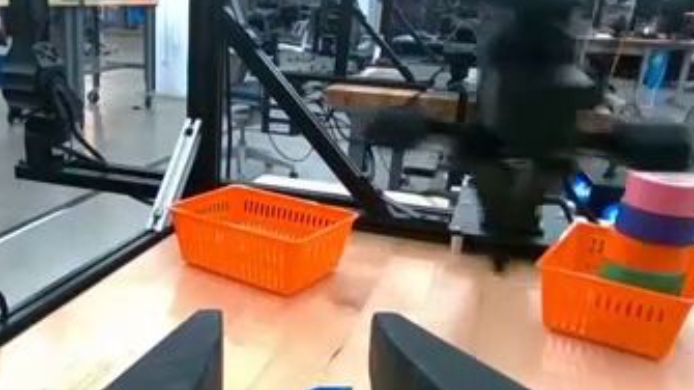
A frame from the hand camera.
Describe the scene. A robot workspace with a light wooden tabletop stands in front of a black metal frame, with a cluttered lab or workshop behind it. Two orange baskets sit on the table, and the one on the right holds a stack of colorful rolls. A blurry dark robotic device hangs over the back of the table, and two dark gripper fingers show at the bottom edge.
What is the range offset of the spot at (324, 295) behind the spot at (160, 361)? The depth of the spot at (324, 295) exceeds that of the spot at (160, 361) by 51.4 cm.
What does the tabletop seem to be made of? Light-colored wood
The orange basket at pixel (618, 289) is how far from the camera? In camera coordinates, the orange basket at pixel (618, 289) has a depth of 53.7 cm.
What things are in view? Baskets, colorful rolls, wooden table, black frame, gripper fingers, lab equipment
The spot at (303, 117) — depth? Along the camera's viewing axis, the spot at (303, 117) is 78.1 cm out.
